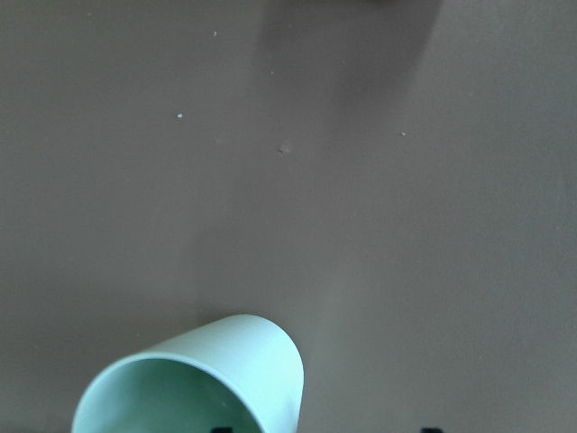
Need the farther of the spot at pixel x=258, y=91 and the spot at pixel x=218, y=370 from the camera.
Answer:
spot at pixel x=258, y=91
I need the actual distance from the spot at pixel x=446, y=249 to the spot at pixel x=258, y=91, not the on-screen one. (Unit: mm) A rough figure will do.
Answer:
118
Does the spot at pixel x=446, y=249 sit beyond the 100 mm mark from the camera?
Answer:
Yes.
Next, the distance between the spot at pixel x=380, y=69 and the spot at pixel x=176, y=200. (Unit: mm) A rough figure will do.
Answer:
122
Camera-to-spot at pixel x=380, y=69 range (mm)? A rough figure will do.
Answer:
194
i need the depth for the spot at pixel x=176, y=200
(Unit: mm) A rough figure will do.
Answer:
221
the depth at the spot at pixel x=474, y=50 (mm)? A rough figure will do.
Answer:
184
